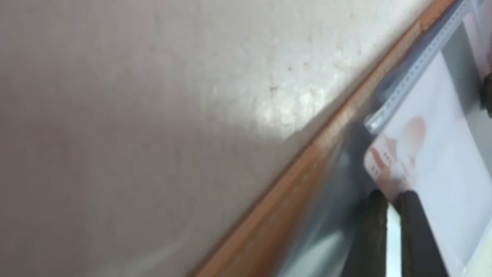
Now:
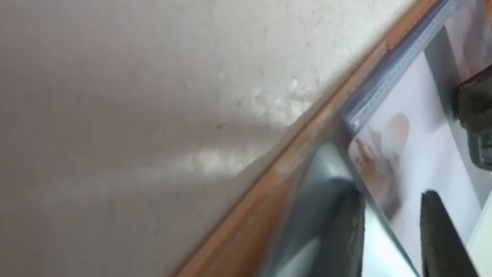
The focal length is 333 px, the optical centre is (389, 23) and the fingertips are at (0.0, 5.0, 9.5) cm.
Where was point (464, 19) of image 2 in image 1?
out of view
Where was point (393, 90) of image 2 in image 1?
[425, 70]
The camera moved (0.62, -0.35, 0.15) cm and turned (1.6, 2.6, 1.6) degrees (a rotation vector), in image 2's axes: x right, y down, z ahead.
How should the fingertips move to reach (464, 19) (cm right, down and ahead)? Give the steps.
Match in image 1: out of view, so can't triangulate
Estimated depth ≈ 12.9 cm
Right of the camera = (x - centre x) * depth / focal length = (464 - 389) * 12.9 / 333 = 2.9 cm
Down from the camera = (y - centre y) * depth / focal length = (19 - 23) * 12.9 / 333 = -0.2 cm
From the fingertips = (right, down, depth) - fingertips = (2.9, -0.2, 12.9) - (0.0, 5.0, 9.5) = (2.9, -5.2, 3.4) cm
Between the fingers? no
